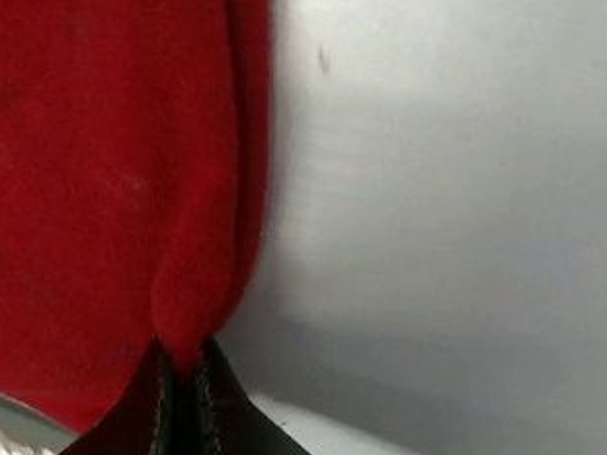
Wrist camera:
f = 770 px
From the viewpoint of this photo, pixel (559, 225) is 0.106 meters away.
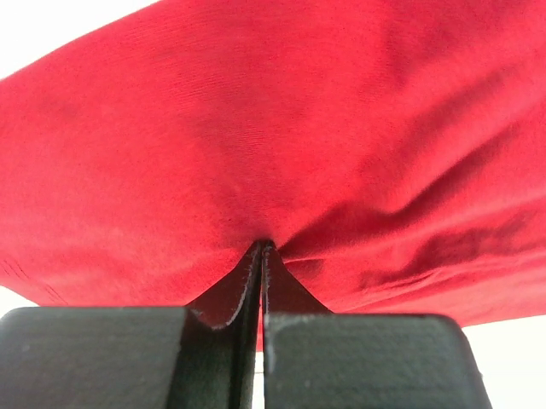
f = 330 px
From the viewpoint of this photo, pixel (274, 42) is 0.098 meters away.
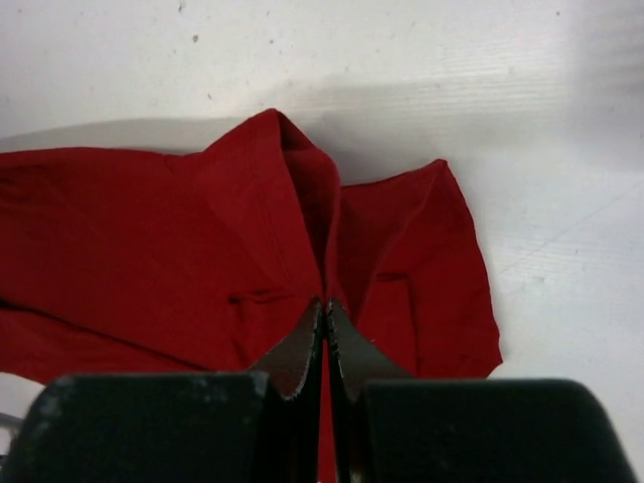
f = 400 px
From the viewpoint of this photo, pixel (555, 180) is 0.277 meters away.
